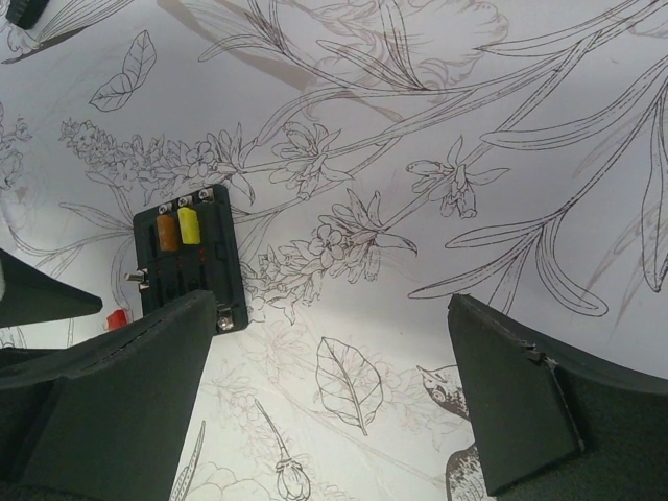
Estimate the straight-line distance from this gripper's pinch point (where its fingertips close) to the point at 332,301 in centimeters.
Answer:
6.3

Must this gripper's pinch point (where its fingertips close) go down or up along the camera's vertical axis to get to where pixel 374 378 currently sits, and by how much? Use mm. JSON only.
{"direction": "down", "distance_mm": 43}

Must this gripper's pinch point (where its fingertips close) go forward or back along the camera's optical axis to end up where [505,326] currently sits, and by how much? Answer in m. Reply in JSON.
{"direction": "back", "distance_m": 0.041}

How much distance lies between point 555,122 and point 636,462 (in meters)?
0.16

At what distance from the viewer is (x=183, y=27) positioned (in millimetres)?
268

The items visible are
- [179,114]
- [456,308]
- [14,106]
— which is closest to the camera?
[456,308]

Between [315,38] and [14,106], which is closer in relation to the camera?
[315,38]

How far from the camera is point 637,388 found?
65 mm

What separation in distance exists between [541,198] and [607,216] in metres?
0.03

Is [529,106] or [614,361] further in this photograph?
[529,106]

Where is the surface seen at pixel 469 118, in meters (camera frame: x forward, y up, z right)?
(0.195, 0.064, 0.063)

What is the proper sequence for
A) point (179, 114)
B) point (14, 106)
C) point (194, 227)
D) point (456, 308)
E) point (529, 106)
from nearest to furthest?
point (456, 308) < point (529, 106) < point (194, 227) < point (179, 114) < point (14, 106)

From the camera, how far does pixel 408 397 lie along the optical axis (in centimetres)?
19.3

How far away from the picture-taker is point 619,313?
0.17m

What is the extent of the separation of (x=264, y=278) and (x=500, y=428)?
15.1 cm

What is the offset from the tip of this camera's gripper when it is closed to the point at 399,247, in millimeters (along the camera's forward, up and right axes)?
(53, 20, 36)

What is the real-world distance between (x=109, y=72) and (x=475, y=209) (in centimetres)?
27.0

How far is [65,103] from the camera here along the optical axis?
303 millimetres

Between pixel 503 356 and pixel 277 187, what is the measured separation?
16.1 centimetres

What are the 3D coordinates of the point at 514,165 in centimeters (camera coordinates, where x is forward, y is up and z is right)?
(18.6, 4.0, 8.1)

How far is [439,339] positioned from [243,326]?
0.344 feet

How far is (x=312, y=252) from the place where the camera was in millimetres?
218

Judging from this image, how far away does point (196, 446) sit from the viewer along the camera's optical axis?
0.23 meters

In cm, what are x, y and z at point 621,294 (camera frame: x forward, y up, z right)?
(16.6, -1.7, 11.6)

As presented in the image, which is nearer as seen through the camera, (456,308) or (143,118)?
(456,308)

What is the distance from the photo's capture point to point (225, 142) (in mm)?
245

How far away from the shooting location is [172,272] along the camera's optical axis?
0.736ft
